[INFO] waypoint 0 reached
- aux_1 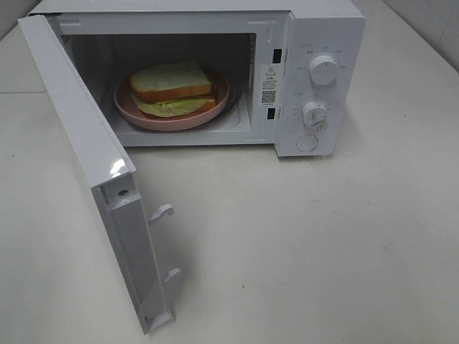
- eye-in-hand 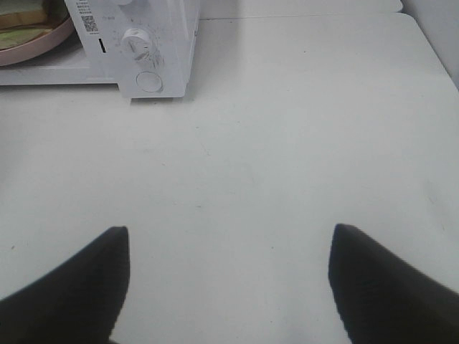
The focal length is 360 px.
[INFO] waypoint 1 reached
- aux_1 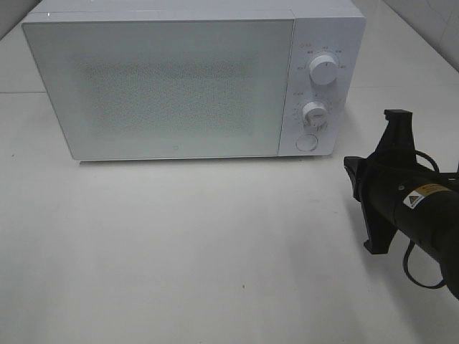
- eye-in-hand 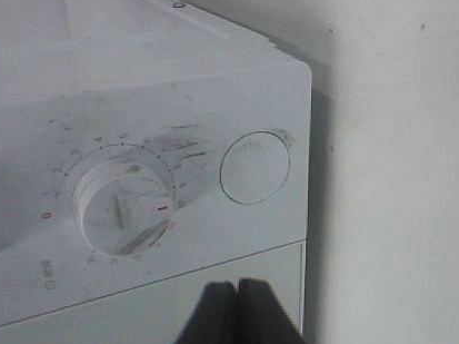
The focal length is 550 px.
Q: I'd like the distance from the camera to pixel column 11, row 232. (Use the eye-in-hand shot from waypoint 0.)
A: 40.9 cm.
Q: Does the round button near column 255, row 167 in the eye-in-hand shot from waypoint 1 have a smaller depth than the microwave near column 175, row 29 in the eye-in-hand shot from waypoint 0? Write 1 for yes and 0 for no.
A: 1
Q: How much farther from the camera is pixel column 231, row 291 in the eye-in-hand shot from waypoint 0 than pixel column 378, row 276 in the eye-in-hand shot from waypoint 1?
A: 9.4 cm.
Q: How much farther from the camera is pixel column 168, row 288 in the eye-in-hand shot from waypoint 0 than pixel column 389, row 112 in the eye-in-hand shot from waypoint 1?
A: 13.0 cm.
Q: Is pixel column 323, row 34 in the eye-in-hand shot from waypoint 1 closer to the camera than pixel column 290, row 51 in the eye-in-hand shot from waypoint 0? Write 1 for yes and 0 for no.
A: 1
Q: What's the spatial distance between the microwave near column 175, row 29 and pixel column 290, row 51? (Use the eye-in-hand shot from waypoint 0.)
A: 23.0 cm.
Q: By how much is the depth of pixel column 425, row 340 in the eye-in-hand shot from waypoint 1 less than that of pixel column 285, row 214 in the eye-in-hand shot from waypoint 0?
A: 16.9 cm.
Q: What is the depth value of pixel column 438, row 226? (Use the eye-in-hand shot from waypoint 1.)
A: 21.3 cm.
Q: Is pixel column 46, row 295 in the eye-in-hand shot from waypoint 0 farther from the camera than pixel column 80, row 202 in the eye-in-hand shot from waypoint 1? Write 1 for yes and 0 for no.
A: 0
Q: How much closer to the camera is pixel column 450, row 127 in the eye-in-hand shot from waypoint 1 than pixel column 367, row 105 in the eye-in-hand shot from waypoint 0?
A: 31.6 cm.
